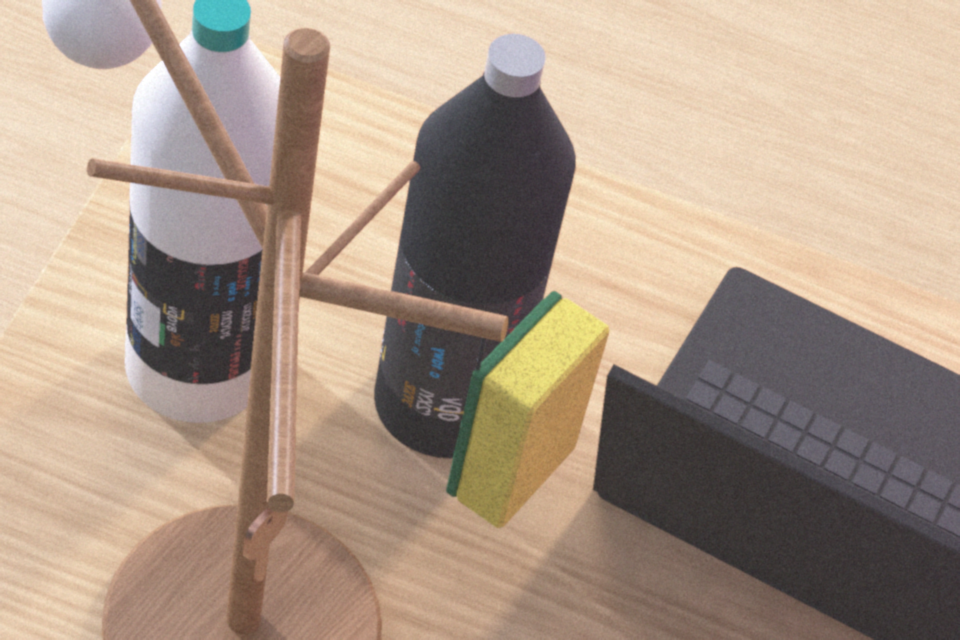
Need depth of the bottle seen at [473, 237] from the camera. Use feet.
4.3 feet
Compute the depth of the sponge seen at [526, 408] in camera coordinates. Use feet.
3.7 feet
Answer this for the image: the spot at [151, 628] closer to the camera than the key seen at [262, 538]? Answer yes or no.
no
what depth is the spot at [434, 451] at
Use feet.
4.9 feet
